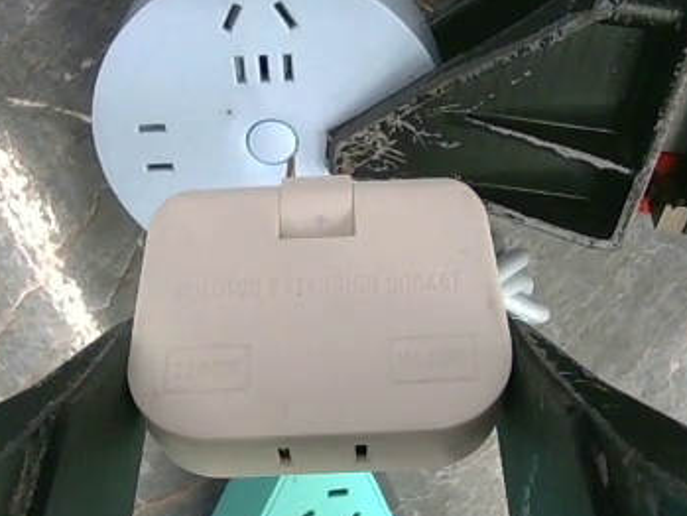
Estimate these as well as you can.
camera-to-spot at [87, 125] distance (centimeters) = 24.4
camera-to-spot at [201, 448] distance (centimeters) = 12.4
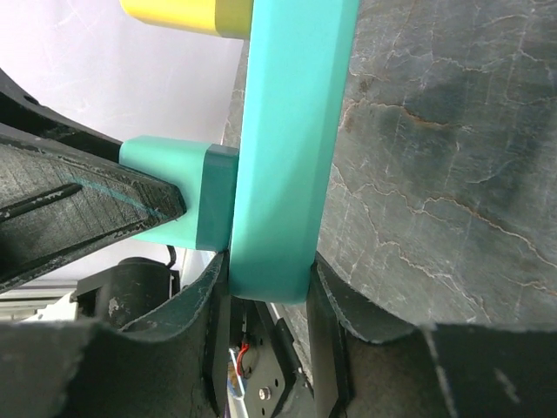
camera-to-spot at [214, 112] distance (centimeters) = 54.8
camera-to-spot at [522, 211] distance (centimeters) = 12.4
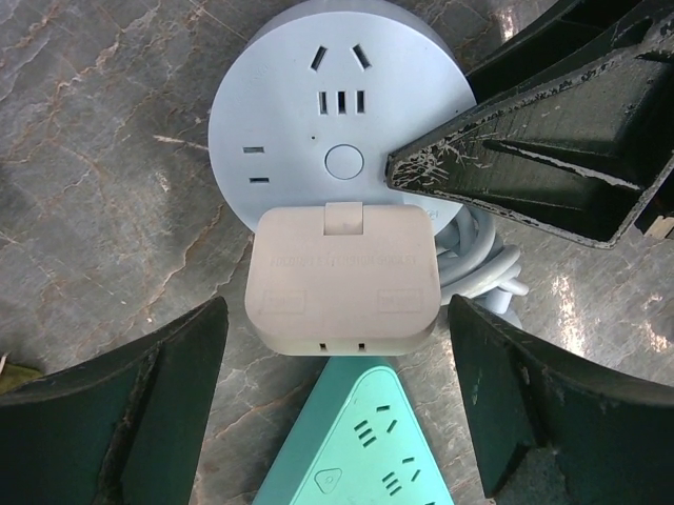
camera-to-spot at [129, 395] distance (centimeters) = 7.9
camera-to-spot at [251, 209] distance (centimeters) = 16.7
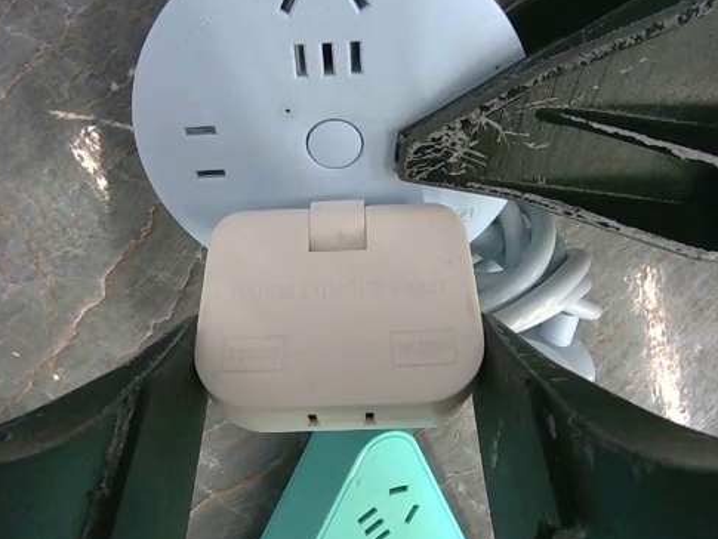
camera-to-spot at [398, 279] distance (centimeters) = 13.6
camera-to-spot at [418, 493] distance (centimeters) = 21.6
